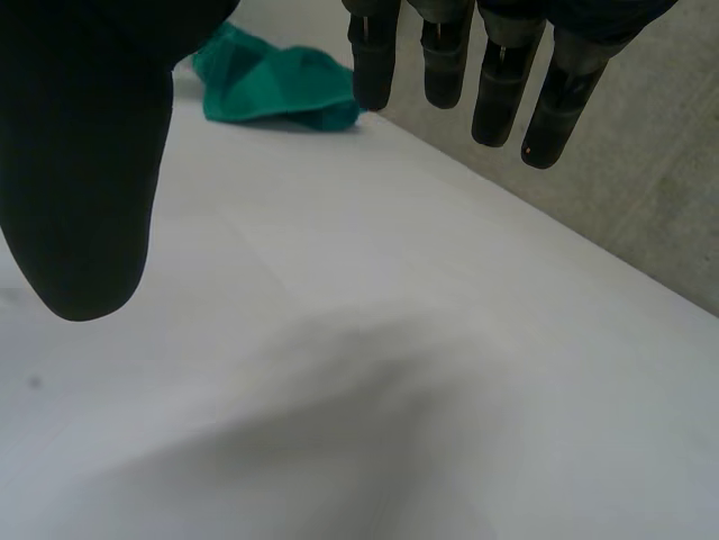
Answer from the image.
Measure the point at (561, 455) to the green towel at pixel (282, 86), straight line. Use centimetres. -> 48.4
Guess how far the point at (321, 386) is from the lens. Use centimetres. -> 21.6
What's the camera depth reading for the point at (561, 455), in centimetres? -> 23.2
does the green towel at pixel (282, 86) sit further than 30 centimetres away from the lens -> yes
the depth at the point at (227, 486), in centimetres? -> 15.9
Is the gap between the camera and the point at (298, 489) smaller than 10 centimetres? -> no
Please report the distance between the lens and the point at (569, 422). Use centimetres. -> 25.8
